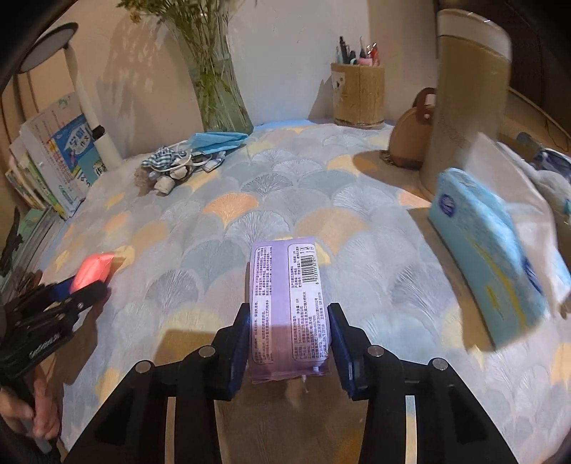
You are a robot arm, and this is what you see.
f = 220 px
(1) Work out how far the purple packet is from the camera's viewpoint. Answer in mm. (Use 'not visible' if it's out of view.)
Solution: 120 mm
